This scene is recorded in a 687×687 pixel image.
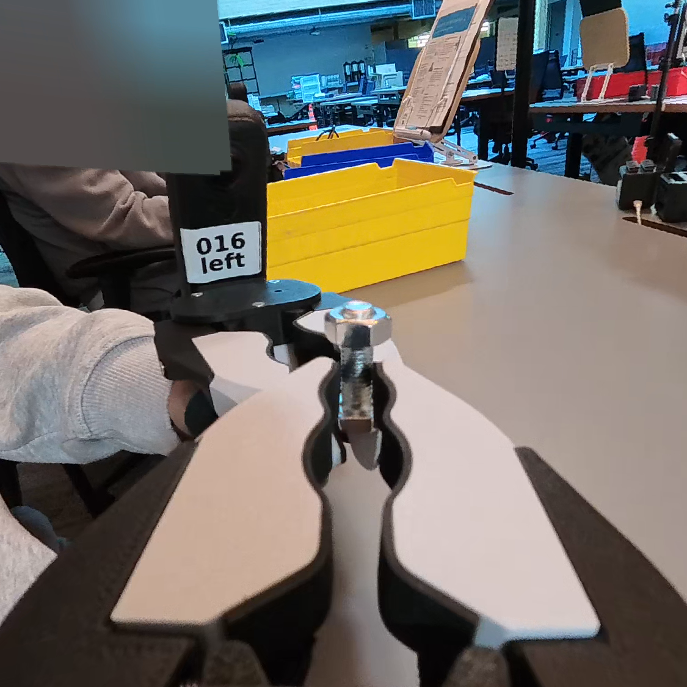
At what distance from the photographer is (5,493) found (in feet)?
1.14

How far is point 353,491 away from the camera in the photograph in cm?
28.6

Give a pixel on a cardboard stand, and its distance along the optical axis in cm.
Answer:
(464, 27), 122.0 cm

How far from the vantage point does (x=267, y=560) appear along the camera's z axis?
7.0 cm

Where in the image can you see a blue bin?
[356,157]

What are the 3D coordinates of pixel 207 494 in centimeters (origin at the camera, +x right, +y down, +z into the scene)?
(-2.3, 2.6, 8.3)

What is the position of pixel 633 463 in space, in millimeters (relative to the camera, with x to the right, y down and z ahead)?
(168, 72, 273)

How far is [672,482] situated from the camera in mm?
256

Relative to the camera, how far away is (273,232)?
519 mm

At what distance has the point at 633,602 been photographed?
0.06m

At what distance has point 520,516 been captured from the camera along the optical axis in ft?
0.26

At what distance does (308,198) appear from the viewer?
0.73 metres
